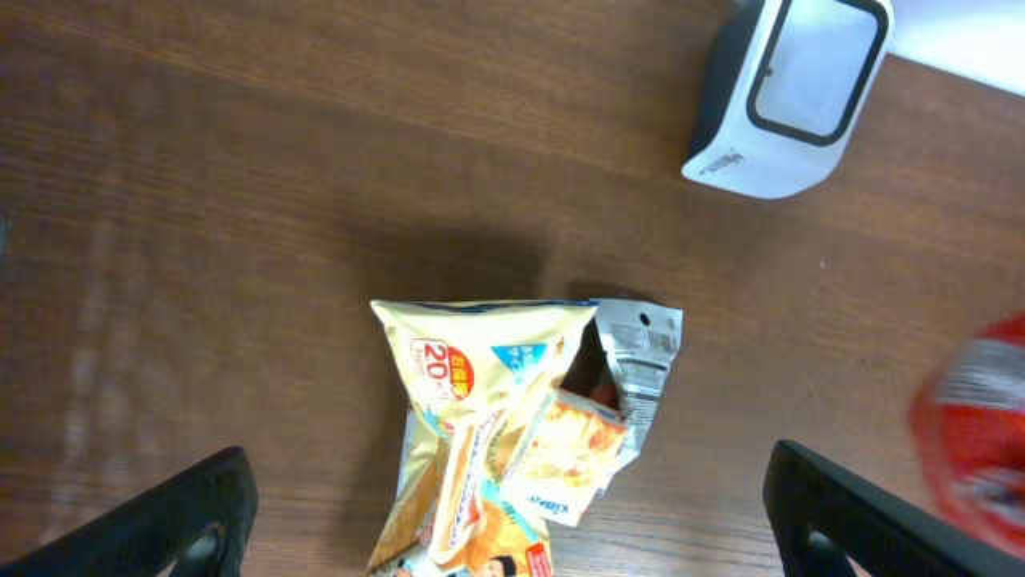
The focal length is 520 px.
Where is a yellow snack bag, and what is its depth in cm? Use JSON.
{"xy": [570, 441], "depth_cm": 30.7}
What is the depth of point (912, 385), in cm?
42.9
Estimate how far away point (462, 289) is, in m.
0.352
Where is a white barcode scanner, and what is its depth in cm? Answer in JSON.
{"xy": [798, 48], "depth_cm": 31.4}
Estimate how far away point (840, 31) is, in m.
0.314
